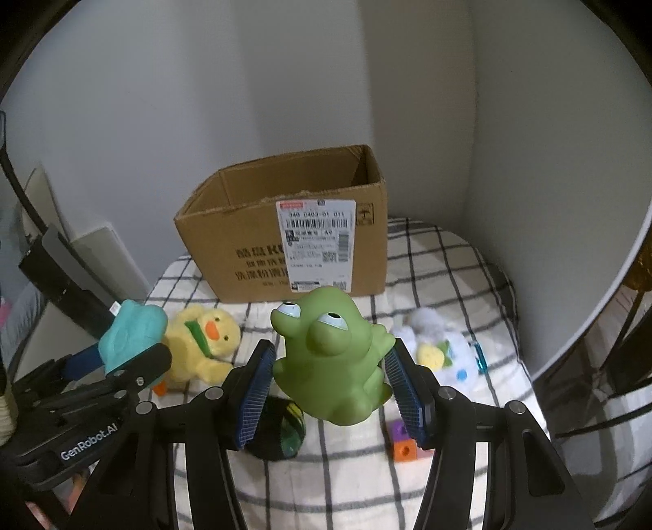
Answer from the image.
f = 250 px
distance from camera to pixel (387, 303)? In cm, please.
29.6cm or so.

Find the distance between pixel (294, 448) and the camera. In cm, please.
Somewhere near 16.0cm.

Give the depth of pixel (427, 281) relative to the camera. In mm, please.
About 312mm.

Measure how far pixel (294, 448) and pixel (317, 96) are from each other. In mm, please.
Around 436mm.

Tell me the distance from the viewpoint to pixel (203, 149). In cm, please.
It's roughly 36.4cm from the lens.

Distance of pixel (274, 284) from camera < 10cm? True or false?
false

